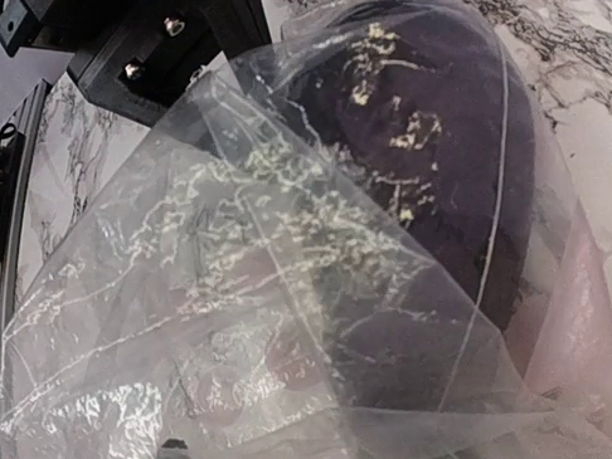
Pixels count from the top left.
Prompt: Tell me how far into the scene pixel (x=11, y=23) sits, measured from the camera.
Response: approx. 106 mm

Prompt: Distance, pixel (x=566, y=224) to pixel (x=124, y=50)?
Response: approx. 157 mm

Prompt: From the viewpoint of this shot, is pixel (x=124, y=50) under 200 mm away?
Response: yes

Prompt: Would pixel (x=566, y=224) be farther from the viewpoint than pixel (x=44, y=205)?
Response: no

